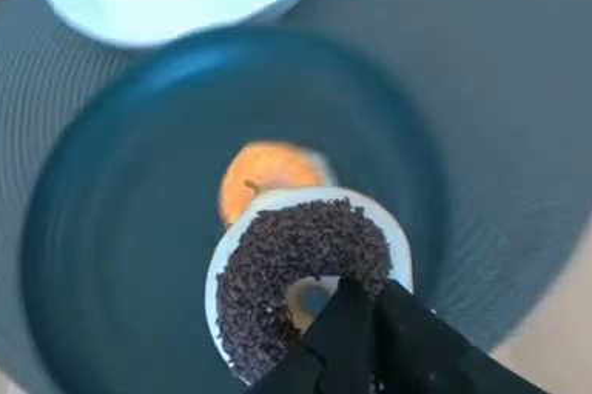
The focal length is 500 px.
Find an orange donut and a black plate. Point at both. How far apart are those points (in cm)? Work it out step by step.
Orange donut: at (272, 165), depth ≈ 21.2 cm
Black plate: at (244, 83), depth ≈ 24.6 cm
Difference across the image ≈ 4.8 cm
Depth difference = 24.6 − 21.2 = 3.4 cm
Total distance = √(difference across the image² + depth difference²) = √(4.8² + 3.4²) = 5.9 cm
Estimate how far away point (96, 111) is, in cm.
24.4
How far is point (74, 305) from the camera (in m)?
0.23
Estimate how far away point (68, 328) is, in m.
0.23
